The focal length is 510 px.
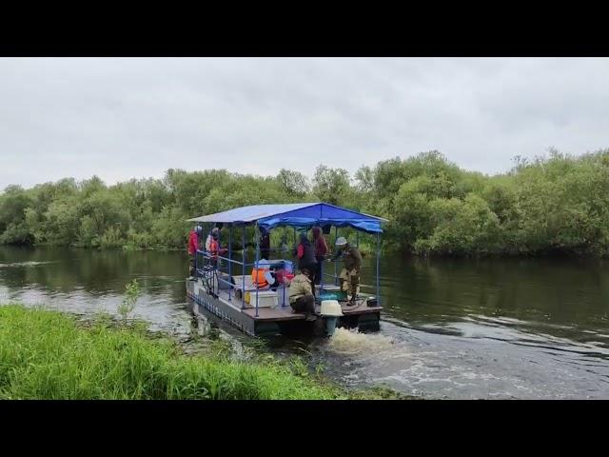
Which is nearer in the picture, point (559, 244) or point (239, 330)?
point (239, 330)

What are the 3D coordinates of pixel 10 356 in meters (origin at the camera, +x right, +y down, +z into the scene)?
(-4.61, 2.01, 7.99)

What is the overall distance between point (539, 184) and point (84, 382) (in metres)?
44.1

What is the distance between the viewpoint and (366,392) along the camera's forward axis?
30.9 ft

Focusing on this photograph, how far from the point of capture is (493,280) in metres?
27.4

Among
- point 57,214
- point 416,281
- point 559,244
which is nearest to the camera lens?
point 416,281

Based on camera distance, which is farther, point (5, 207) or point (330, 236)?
point (5, 207)

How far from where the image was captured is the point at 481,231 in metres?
43.1

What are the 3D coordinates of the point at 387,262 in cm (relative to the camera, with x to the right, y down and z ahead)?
(642, 260, 3922)

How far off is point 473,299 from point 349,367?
1163 centimetres

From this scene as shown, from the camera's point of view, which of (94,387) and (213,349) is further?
(213,349)

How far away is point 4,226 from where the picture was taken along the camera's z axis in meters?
73.5

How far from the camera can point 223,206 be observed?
54688mm

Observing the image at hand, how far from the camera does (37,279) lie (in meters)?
28.6

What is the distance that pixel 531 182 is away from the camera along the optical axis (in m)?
45.1

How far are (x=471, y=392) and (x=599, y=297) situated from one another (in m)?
14.8

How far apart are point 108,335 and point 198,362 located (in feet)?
8.96

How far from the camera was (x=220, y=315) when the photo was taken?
54.2 feet

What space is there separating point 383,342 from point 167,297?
11.9m

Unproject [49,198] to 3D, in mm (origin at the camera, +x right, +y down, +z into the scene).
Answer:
(-36612, -4311, 73188)

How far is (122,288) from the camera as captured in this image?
2517 cm

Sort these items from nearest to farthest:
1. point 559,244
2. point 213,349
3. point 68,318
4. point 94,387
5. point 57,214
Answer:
point 94,387, point 213,349, point 68,318, point 559,244, point 57,214

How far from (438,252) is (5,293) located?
1333 inches
